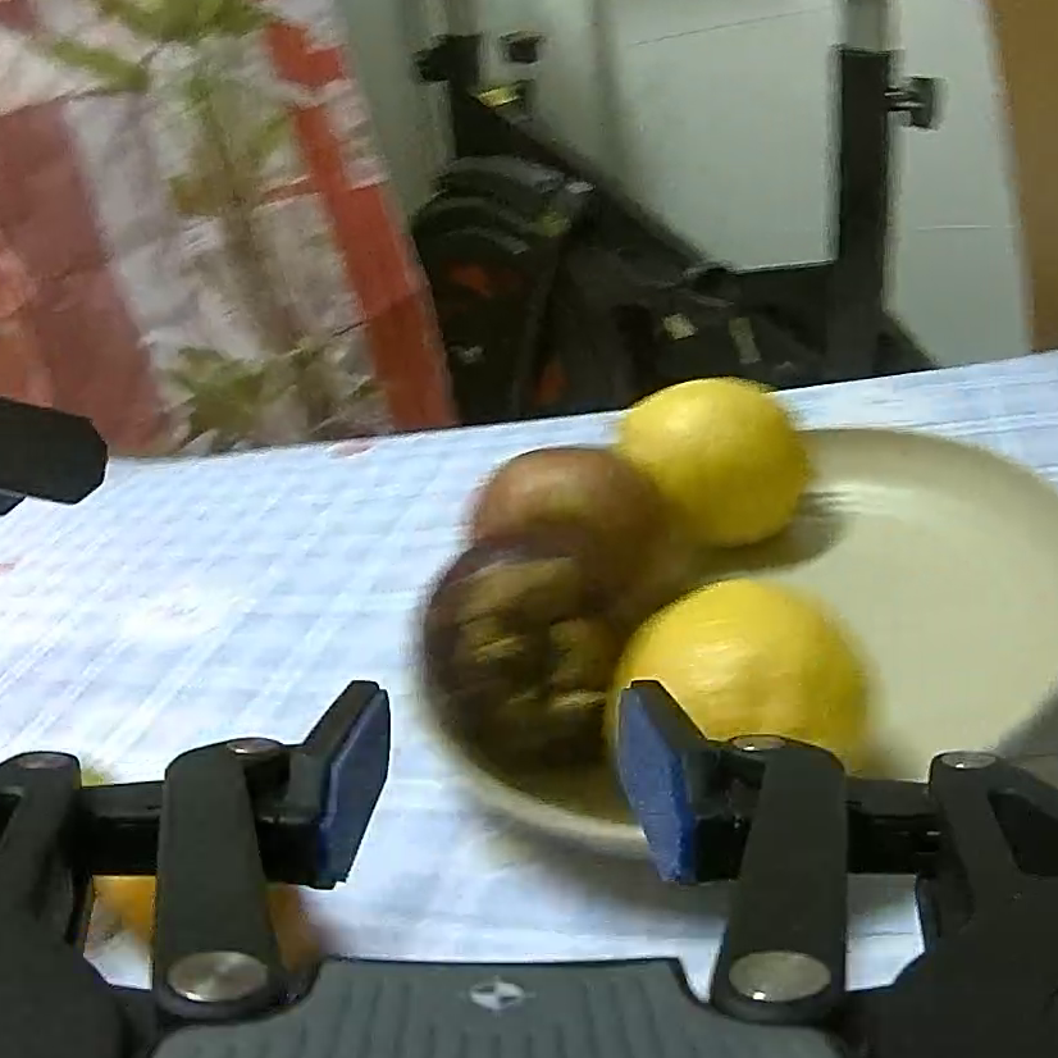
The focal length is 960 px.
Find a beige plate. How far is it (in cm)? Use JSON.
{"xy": [962, 571], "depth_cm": 25.9}
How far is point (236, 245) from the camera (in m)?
1.085
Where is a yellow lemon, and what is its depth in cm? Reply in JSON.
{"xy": [720, 445], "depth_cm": 28.9}
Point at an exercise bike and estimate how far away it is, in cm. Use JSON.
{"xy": [570, 300], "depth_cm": 119.8}
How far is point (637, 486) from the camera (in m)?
0.268
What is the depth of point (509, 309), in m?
1.268
